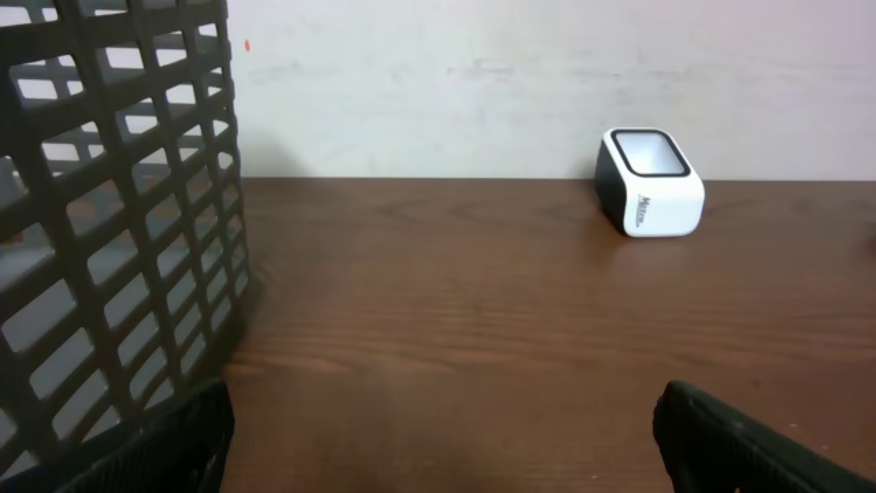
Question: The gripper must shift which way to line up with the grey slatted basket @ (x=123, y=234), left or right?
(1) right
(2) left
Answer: 2

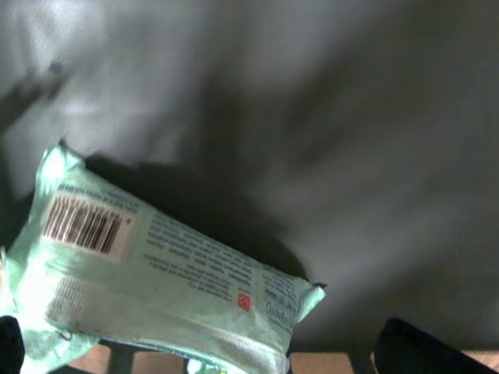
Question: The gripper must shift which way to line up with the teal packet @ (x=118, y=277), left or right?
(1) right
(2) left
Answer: 2

